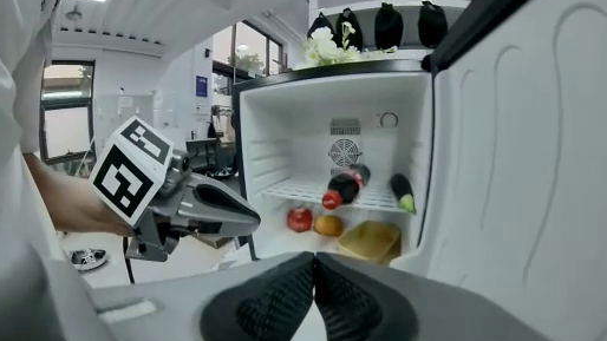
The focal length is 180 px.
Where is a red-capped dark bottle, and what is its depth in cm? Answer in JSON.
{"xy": [346, 184], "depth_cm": 32.5}
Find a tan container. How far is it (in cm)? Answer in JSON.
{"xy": [373, 241], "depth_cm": 46.6}
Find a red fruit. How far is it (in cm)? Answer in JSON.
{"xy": [299, 218], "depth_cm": 53.5}
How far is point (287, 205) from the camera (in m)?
0.567
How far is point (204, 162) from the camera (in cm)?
350.5
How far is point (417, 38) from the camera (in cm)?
93.3
